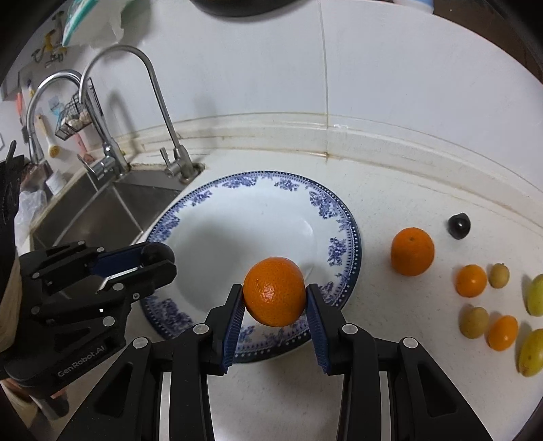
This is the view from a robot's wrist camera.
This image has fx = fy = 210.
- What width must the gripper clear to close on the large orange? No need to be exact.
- 3 cm
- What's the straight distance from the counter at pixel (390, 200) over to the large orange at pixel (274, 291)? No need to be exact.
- 19 cm
